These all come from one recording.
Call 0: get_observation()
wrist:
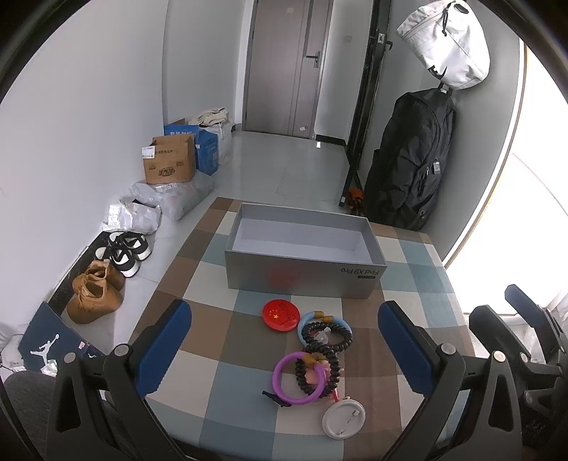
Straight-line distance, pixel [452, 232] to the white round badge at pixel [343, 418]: 483 mm.
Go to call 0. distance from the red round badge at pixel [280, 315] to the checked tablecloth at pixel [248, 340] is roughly 45 mm
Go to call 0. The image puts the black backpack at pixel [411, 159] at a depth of 436 mm.
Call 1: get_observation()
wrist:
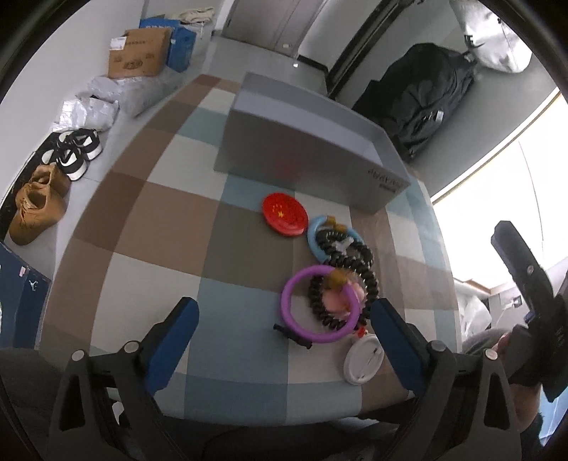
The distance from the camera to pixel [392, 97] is 401 mm.
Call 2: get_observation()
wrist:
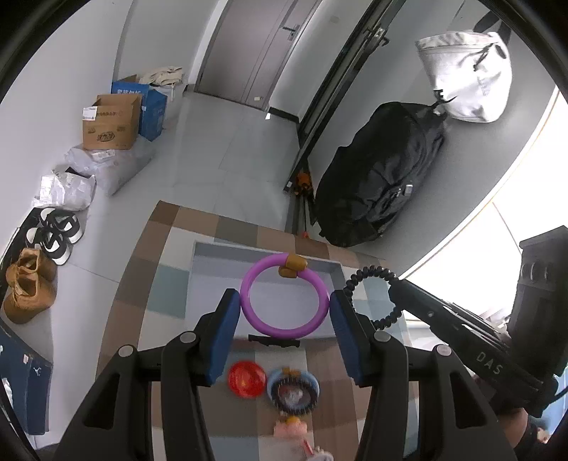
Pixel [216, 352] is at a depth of 72 mm.
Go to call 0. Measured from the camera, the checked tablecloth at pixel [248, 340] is 206 mm away.
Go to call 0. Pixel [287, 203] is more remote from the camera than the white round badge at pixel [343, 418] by 1067 mm.
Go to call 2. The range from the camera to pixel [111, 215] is 658 mm.
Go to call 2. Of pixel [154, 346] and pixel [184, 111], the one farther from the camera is pixel [184, 111].
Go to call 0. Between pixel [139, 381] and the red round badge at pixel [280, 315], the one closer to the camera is pixel [139, 381].
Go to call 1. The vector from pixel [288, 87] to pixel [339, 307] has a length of 213 mm.
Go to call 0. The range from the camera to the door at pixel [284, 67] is 1788 mm.
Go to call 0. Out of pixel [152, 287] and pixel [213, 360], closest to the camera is pixel [213, 360].
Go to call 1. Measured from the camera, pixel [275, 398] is 112 mm away.
